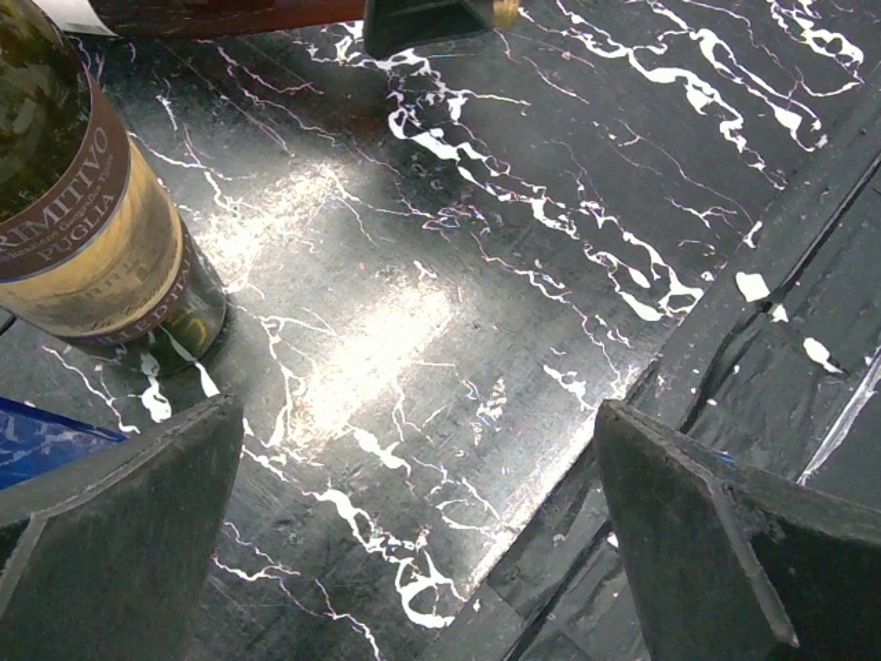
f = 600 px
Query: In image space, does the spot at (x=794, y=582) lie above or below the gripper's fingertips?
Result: below
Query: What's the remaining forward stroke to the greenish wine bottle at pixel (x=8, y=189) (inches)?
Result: 1.7
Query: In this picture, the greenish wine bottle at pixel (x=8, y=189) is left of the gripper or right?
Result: left
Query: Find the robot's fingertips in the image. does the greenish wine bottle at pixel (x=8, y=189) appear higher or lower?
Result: higher
